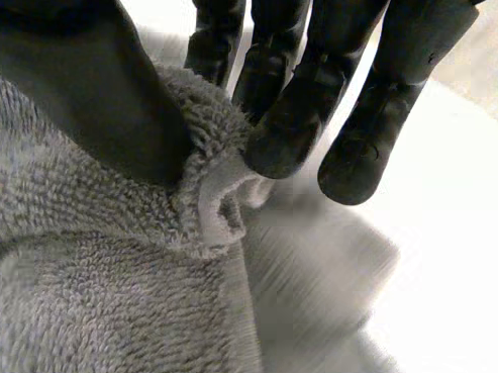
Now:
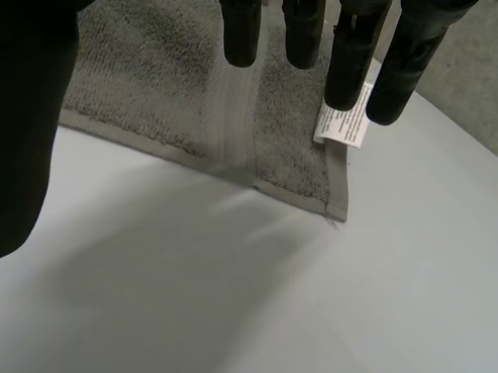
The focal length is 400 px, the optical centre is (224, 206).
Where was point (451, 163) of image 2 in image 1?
out of view
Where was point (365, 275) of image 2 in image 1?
out of view
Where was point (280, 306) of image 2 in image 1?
out of view
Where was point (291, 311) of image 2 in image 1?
out of view
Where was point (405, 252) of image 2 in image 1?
out of view
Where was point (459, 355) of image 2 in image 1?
out of view
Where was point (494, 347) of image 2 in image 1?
out of view
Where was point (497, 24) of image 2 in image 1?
out of view
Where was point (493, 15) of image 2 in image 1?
out of view
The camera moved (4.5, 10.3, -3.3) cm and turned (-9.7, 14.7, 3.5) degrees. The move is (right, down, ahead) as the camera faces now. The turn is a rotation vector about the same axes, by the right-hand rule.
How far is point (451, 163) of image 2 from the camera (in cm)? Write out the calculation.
In image 1: out of view, so can't triangulate
Depth by eye ≈ 46.9 cm
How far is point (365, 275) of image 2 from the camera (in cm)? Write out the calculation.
In image 1: out of view, so can't triangulate
Depth by eye ≈ 24.0 cm
